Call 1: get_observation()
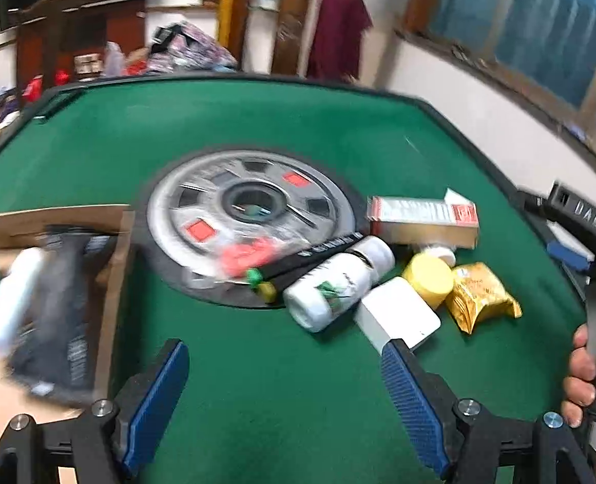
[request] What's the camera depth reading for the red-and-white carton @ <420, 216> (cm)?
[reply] 23 cm
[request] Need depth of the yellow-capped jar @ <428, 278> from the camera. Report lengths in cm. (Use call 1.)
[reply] 22 cm
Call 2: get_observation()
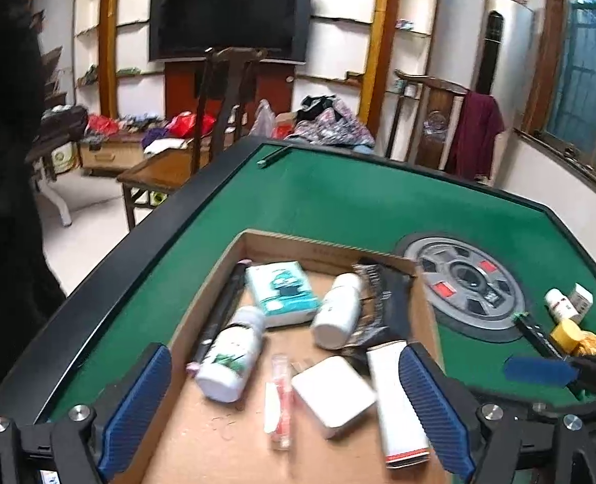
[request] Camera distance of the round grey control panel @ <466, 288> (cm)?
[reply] 37 cm
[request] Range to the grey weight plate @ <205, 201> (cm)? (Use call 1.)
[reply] 29 cm
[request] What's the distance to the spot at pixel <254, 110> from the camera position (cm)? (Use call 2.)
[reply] 225 cm
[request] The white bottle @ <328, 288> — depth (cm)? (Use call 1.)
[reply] 19 cm
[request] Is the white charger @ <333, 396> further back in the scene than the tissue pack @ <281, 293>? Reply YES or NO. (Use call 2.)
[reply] NO
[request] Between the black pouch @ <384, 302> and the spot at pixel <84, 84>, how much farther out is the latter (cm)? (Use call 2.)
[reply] 184 cm
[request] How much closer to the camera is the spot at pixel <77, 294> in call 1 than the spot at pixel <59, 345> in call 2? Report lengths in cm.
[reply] 6 cm
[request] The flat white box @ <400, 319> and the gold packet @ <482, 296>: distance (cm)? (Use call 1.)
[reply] 8 cm
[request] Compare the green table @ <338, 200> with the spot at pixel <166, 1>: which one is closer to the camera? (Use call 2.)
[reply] The green table @ <338, 200>
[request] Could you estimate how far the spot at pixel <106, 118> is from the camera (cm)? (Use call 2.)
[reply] 216 cm
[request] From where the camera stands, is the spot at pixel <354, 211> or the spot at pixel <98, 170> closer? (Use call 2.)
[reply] The spot at pixel <354, 211>
